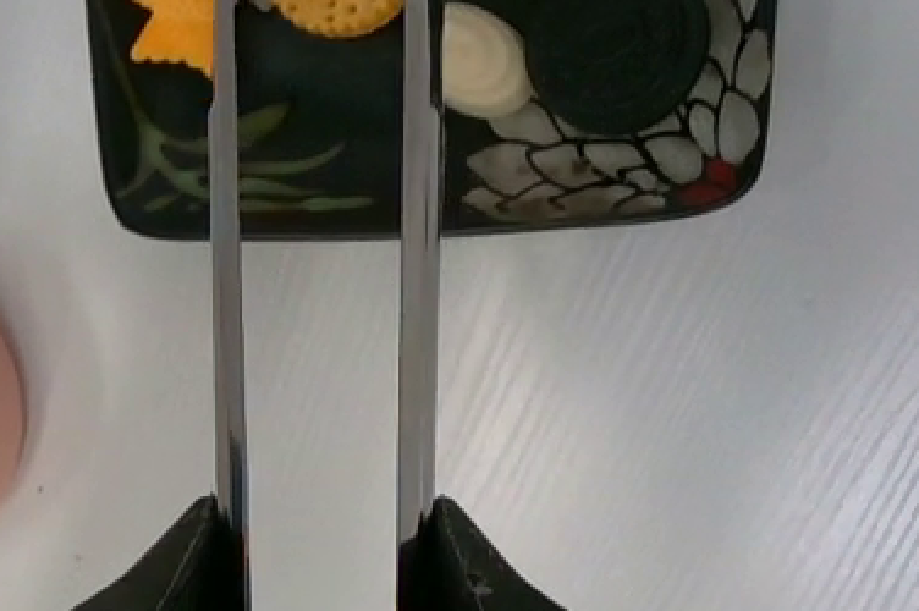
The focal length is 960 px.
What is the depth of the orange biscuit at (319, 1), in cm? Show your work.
Real span ≈ 3.8 cm
Edges: (273, 0), (400, 4)
Apparent span = √((400 − 273)² + (4 − 0)²) = 127 px
Depth = focal length × real span / apparent span = 960 × 3.8 / 127 = 28.7 cm
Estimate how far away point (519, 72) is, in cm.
26.0
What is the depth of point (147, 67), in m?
0.291
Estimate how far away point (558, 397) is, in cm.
29.0
